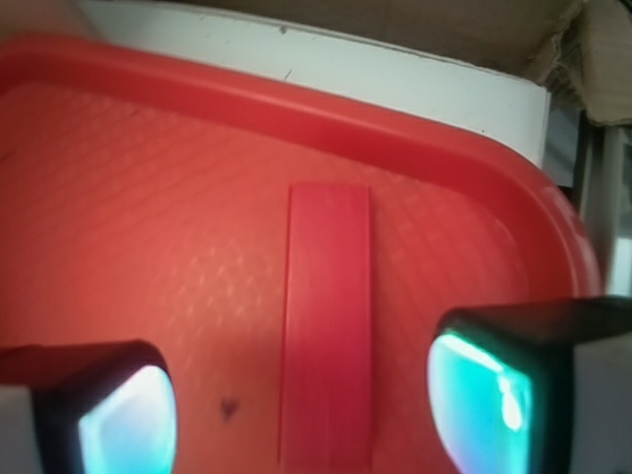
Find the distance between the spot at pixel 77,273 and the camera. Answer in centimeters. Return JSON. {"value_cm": 13.3}
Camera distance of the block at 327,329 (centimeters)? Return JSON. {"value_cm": 11.5}
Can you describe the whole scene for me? A long, flat red block lies in a red tray with a raised, rounded rim. Two dark gripper fingers with glowing blue-green surfaces come in from the lower left and lower right. Beyond the rim there is a white edge and some brown cardboard.
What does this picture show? It shows a close-up view of a robot gripper's two fingers on either side of a red rectangular block in a red tray.
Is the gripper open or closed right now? The gripper is open.
